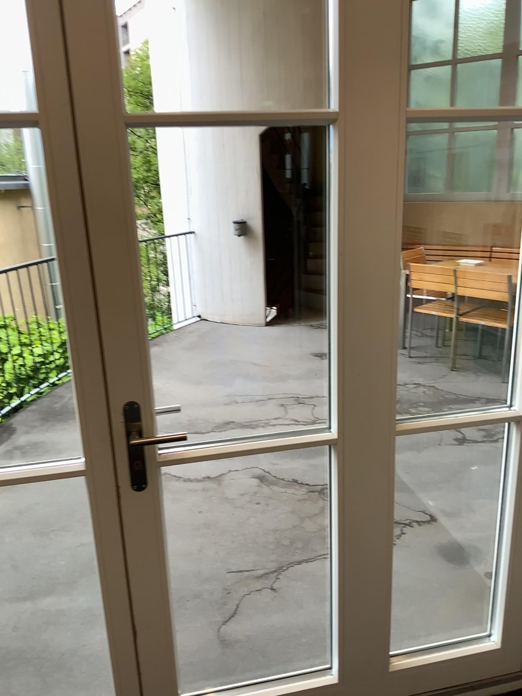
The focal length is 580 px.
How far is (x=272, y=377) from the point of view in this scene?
165 inches

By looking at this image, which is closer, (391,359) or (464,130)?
(391,359)

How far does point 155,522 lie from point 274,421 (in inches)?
98.9

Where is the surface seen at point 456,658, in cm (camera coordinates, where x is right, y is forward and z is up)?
(61, 180, -99)

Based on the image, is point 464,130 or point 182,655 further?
point 464,130

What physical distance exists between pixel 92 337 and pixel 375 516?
89 centimetres

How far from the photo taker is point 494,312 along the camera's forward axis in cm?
212

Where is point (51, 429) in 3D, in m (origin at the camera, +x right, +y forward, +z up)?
(-1.29, 3.57, -0.55)

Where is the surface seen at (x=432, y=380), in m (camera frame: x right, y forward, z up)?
(0.79, 2.65, -0.18)

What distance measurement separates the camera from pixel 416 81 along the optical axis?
2.49 metres

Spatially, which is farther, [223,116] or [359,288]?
[359,288]

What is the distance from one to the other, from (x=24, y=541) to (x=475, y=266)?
2.25m

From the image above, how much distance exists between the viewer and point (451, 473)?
2494 mm

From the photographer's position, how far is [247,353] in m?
4.12

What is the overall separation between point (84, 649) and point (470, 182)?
2.20 metres

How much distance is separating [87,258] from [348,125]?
65cm

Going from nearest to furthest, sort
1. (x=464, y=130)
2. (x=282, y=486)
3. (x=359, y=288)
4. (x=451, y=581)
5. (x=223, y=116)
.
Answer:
(x=223, y=116) → (x=359, y=288) → (x=464, y=130) → (x=451, y=581) → (x=282, y=486)

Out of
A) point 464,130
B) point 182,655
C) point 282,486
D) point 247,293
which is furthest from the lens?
point 247,293

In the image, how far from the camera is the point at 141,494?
143 centimetres

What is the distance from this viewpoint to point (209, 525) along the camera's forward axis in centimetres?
274

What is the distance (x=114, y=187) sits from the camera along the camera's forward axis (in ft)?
4.01

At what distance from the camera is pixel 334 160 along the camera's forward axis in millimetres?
1322

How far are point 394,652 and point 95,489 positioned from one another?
1082mm
